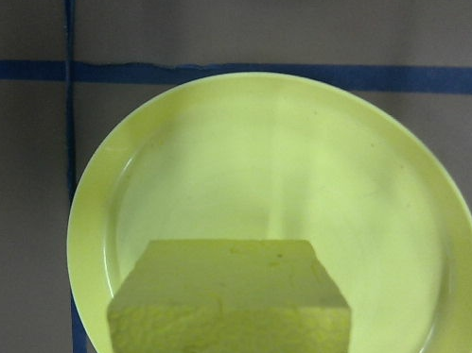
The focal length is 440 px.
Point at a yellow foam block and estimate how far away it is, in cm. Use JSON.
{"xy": [232, 342], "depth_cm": 11.3}
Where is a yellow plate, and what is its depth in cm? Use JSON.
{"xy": [397, 233], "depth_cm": 18.8}
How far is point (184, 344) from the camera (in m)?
0.114
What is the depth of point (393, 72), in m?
0.176
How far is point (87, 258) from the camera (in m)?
0.236
